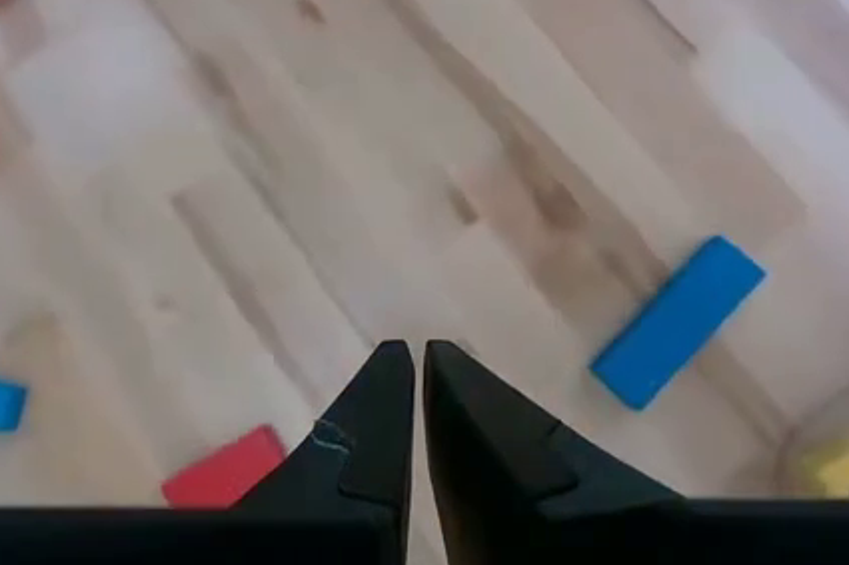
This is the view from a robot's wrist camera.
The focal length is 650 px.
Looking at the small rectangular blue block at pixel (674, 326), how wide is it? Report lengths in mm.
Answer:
It's about 31 millimeters across.
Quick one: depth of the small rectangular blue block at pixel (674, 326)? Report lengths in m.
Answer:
0.307 meters from the camera.
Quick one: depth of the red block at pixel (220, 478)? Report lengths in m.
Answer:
Roughly 0.321 meters from the viewpoint.
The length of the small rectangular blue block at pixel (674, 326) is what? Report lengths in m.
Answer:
About 0.090 meters.
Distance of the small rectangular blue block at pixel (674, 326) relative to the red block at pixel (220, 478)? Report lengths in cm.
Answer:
Somewhere around 23.2 centimeters.
